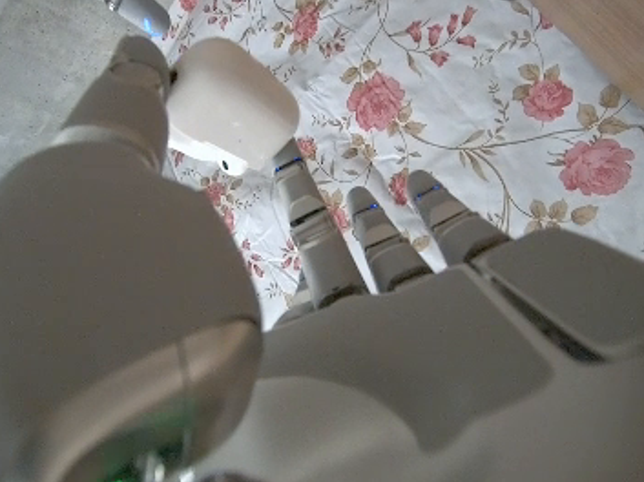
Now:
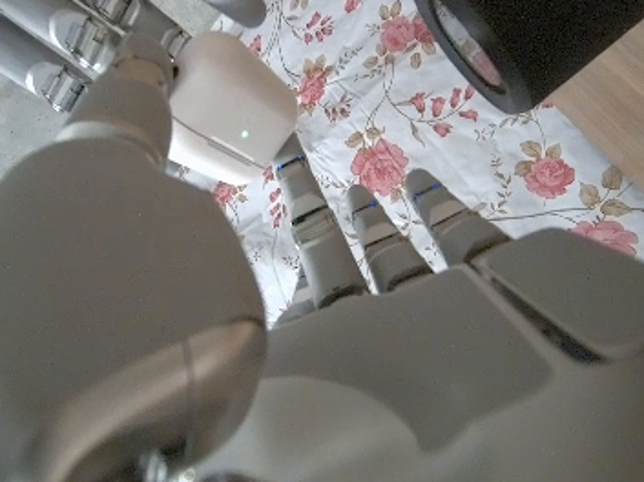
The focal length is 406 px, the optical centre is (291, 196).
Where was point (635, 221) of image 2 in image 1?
[632, 138]
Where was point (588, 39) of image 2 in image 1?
out of view
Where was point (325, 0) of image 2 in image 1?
out of view
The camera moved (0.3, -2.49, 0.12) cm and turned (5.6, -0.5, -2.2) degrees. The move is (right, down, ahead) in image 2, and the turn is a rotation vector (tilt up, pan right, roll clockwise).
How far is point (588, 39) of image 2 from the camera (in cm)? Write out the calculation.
Same point in image 1: out of view, so can't triangulate
Depth ≈ 16.0 cm
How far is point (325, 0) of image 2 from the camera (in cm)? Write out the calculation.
Same point in image 1: out of view, so can't triangulate
Depth ≈ 70.2 cm
